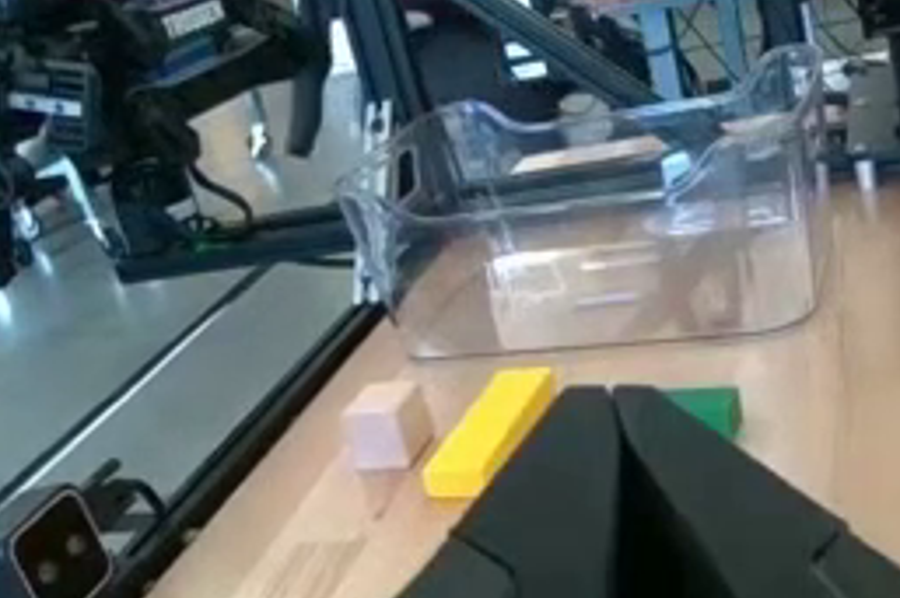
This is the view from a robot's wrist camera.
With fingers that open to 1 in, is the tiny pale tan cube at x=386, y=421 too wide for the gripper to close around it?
yes

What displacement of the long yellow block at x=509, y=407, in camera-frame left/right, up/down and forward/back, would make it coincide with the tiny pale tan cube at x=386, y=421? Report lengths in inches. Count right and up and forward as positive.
(-2.1, -0.2, -0.1)

